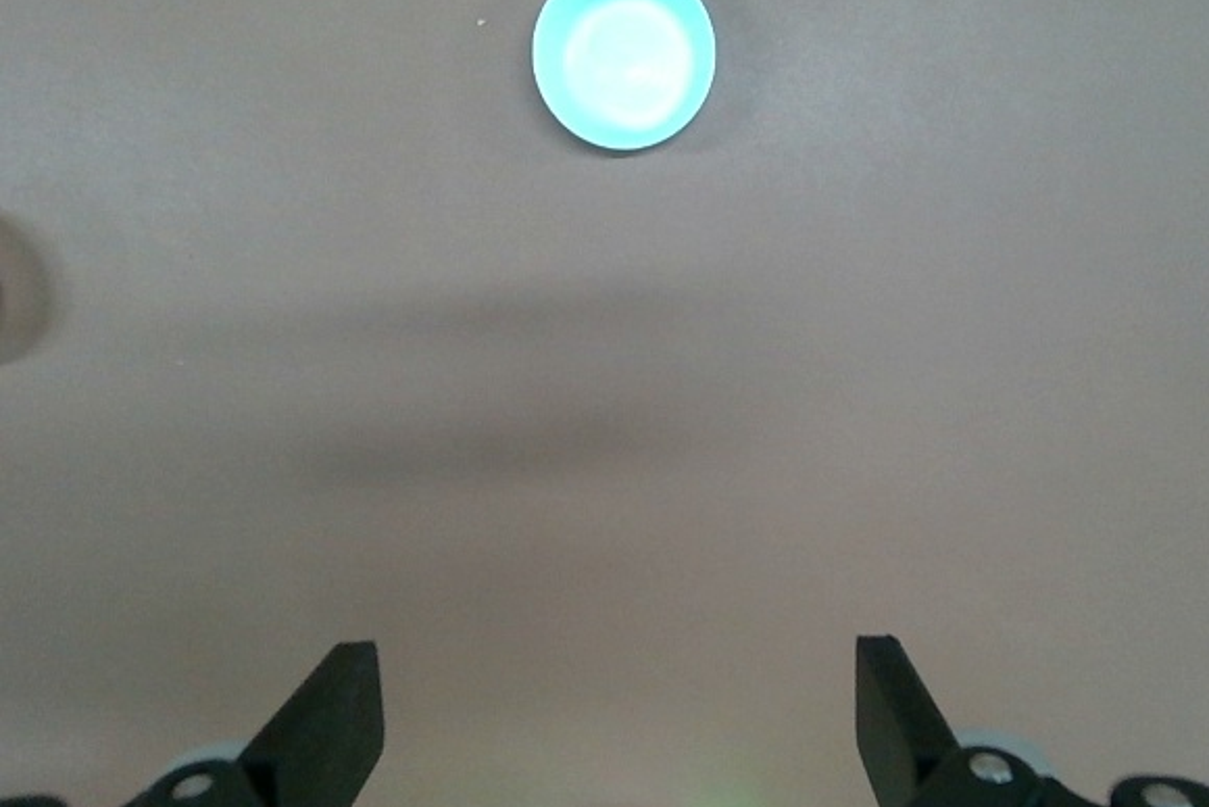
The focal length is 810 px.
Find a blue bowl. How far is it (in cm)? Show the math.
Location: (622, 36)
Edges: (534, 53), (713, 53)
Size in pixels = 713 - 534 = 179 px
Physical size ≈ 12.1 cm
Distance from the camera = focal length * physical size / size in pixels = 810 * 12.1 / 179 = 54.8 cm
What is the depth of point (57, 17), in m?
0.563
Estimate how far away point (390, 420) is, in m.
0.622
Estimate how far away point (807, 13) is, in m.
0.561
